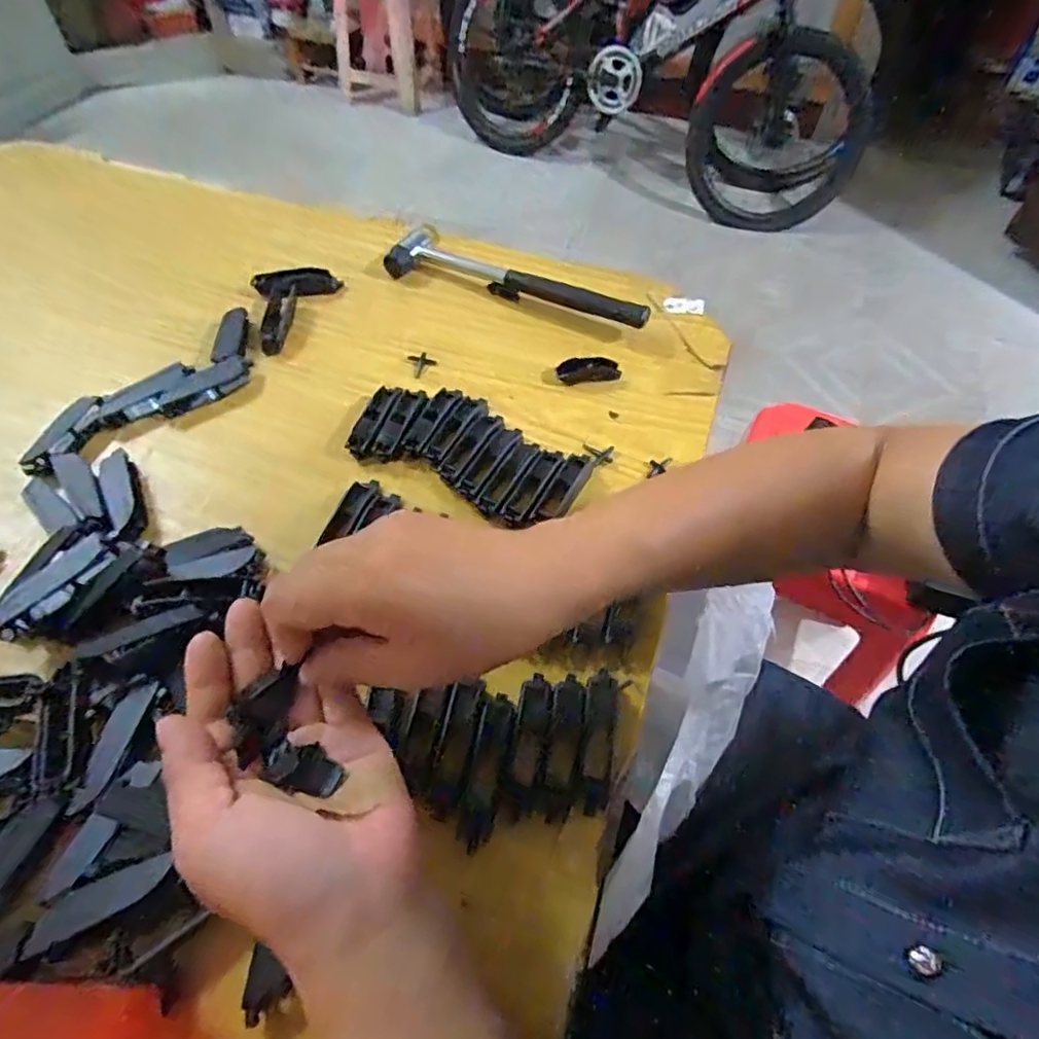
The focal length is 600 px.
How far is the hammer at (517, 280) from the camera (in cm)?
53.3
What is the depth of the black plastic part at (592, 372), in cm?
48.2
